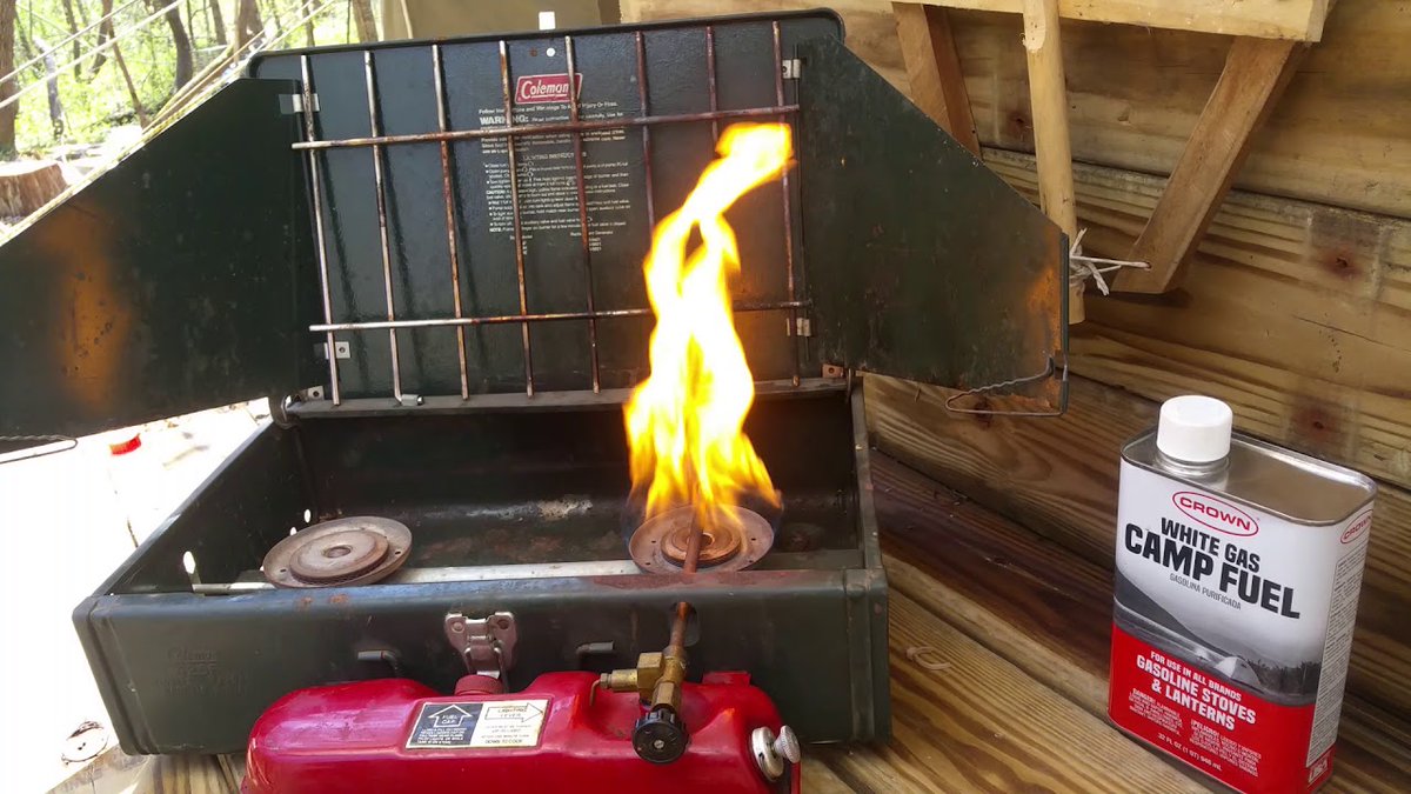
[INFO] the white and red fuel can located at [1235, 599] - width: 0.13 m
[INFO] the white and red fuel can located at [1235, 599] overall length: 0.20 m
[INFO] bigger in real life the metal rod located at [550, 126] or the burner ring located at [339, 553]: the metal rod
[INFO] the metal wire located at [449, 219] maximum length: 0.26 m
[INFO] the white and red fuel can located at [1235, 599] or the metal wire located at [449, 219] in front: the white and red fuel can
